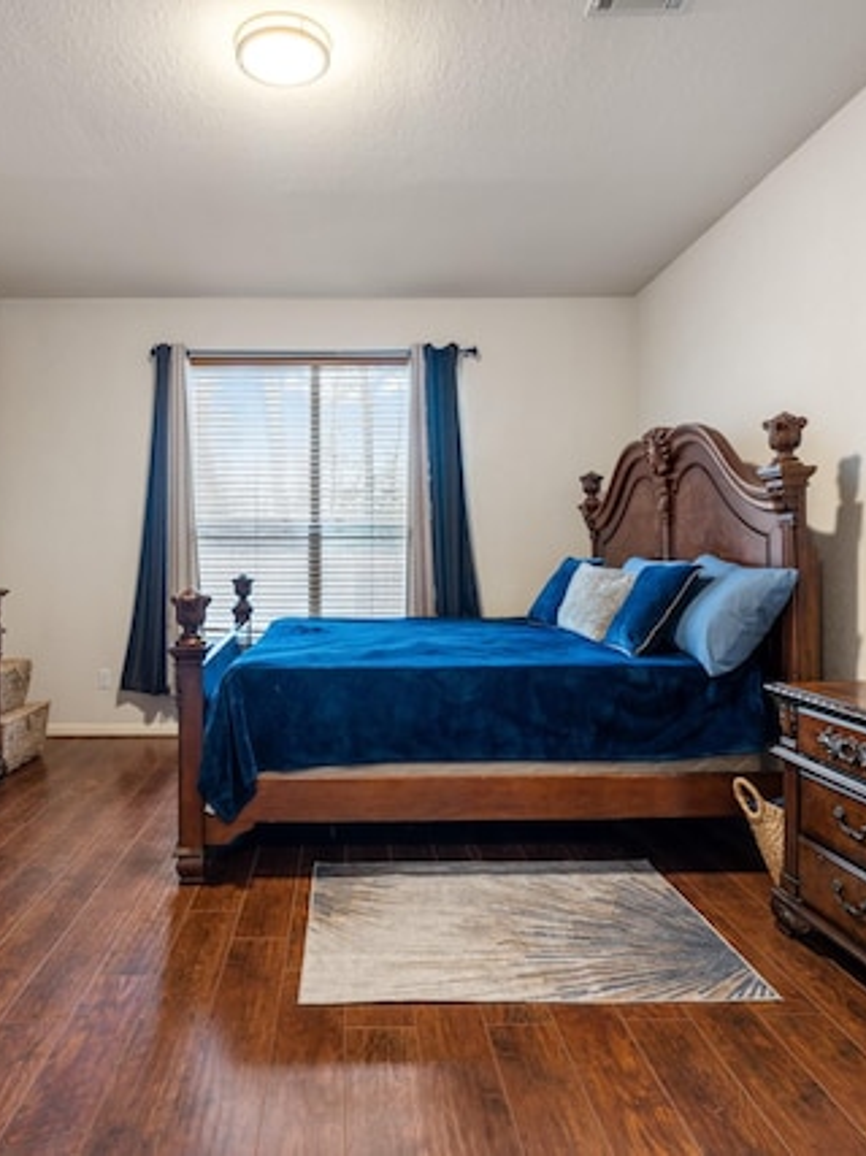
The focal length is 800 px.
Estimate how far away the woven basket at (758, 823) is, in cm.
249.6
